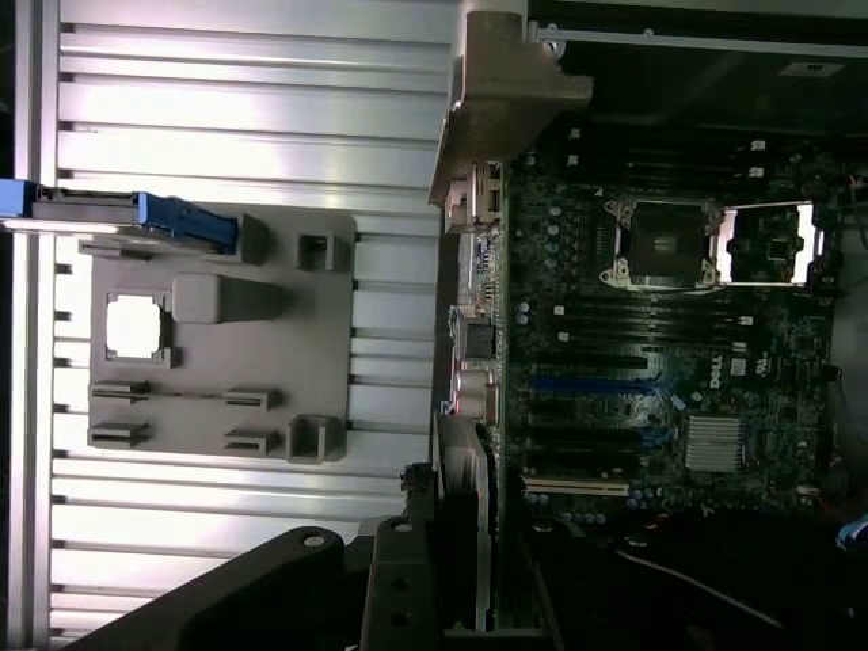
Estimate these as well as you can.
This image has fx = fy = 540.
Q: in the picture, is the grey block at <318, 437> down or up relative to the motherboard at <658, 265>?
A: down
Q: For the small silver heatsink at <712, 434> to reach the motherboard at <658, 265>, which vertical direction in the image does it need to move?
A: up
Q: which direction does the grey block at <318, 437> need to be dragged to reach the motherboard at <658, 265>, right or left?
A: right
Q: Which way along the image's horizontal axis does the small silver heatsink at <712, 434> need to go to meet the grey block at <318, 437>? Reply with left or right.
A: left
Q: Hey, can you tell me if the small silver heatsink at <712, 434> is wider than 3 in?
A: no
